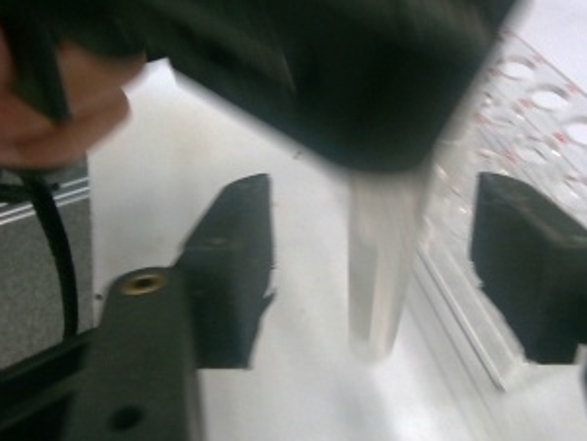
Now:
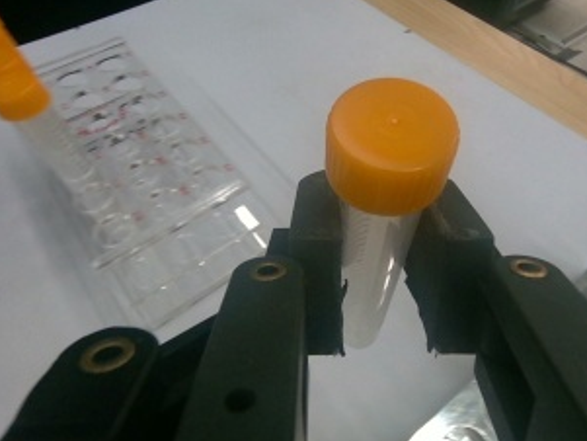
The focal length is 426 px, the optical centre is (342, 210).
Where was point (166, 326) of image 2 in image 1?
[521, 392]
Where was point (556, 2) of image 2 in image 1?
out of view
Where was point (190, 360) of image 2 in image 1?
on the gripper
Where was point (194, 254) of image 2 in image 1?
hidden
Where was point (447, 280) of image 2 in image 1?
on the gripper
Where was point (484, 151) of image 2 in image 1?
out of view
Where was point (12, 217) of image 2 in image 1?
[322, 201]
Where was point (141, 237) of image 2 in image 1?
out of view
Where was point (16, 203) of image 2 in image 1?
[325, 186]
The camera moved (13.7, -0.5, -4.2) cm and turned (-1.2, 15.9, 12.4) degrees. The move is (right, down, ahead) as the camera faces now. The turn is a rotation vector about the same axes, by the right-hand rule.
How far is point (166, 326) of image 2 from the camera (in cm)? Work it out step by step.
In image 1: (521, 392)
Lens distortion: small
Corrected for the turn = (521, 392) rotated by (1.2, -15.9, -12.4) degrees = (423, 341)
Disparity in x = 423 − 166 = 257 px
Pixels from centre = 423 − 342 = 81 px
Depth = (focal length × move right − pixels from centre × move ahead) ÷ disparity = (426 × 13.7 − 81 × (-4.2)) ÷ 257 = (5836.2 − (-340.2)) ÷ 257 = 6176.4 ÷ 257 = 24.0 cm
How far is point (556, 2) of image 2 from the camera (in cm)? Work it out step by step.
In image 1: out of view, so can't triangulate
Depth ≈ 180.0 cm
